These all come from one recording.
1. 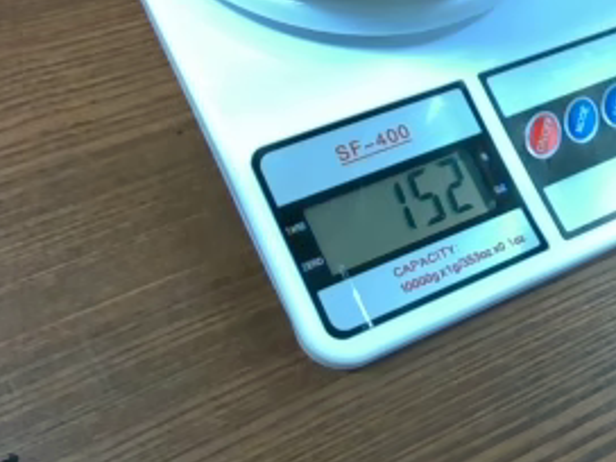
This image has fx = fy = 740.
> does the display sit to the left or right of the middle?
Right
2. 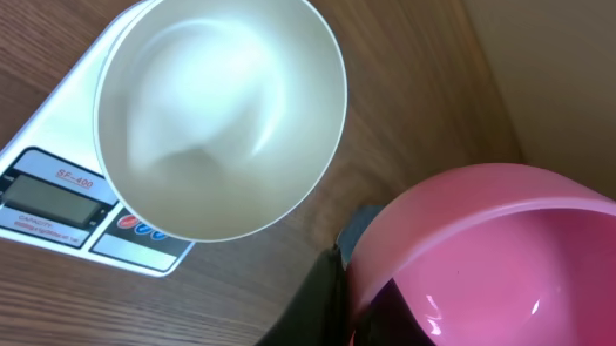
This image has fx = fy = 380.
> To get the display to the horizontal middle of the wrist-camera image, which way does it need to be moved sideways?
Right
